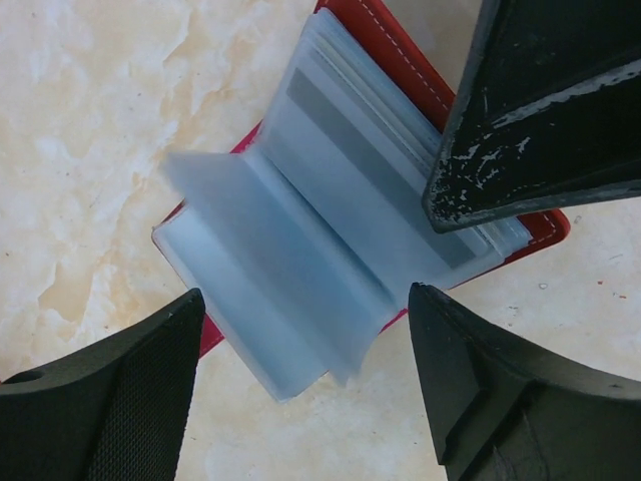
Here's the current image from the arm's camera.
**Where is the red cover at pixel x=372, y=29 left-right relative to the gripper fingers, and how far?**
Looks like 0.017 metres right.

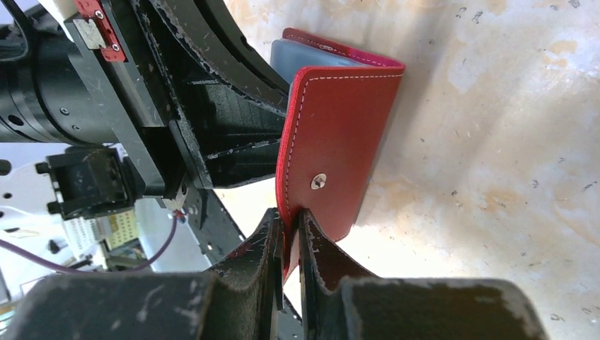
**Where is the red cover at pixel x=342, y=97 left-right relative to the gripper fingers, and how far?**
Looks like 0.020 metres right.

